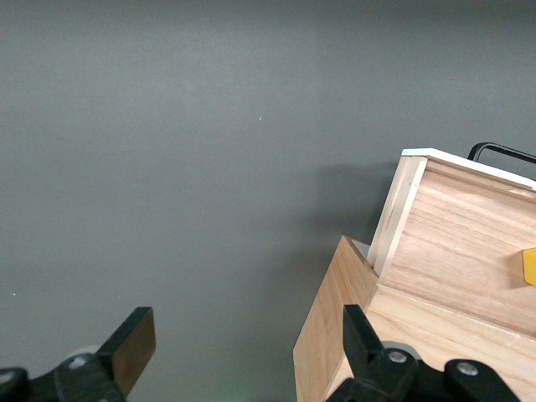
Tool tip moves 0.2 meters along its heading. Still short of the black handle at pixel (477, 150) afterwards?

Yes

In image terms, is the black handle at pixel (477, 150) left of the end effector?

No

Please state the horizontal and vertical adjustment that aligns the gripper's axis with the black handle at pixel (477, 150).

Right 0.283 meters and up 0.111 meters

